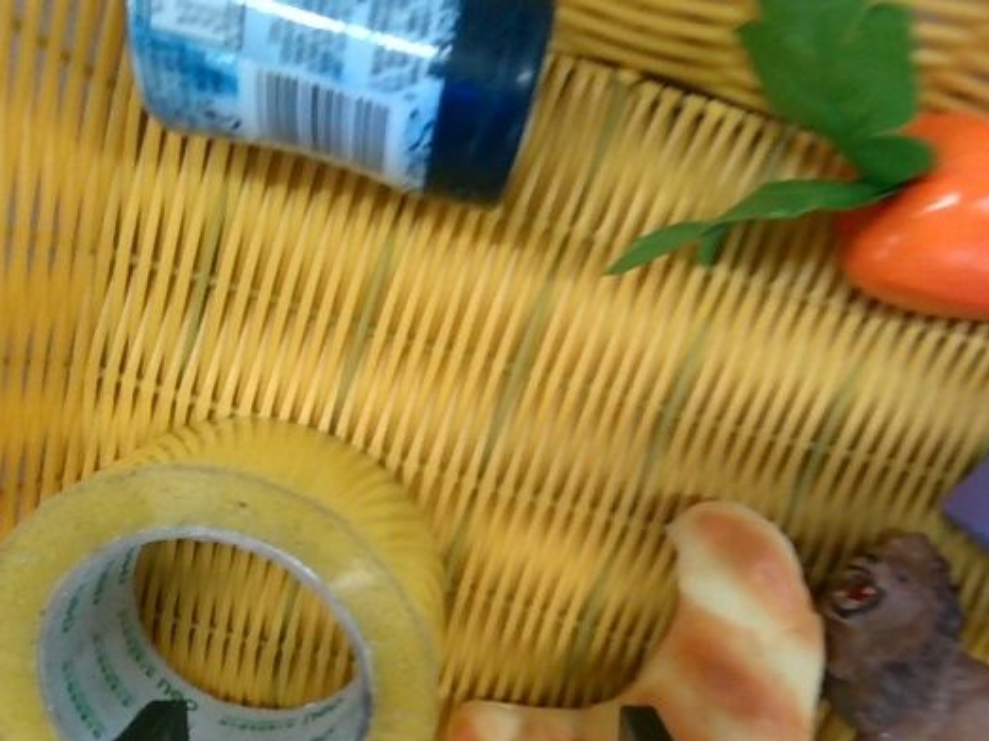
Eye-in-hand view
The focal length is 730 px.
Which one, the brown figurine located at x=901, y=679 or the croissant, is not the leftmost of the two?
the brown figurine

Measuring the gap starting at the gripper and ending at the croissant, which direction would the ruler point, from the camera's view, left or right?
right

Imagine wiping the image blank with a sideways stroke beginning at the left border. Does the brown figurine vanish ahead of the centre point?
no

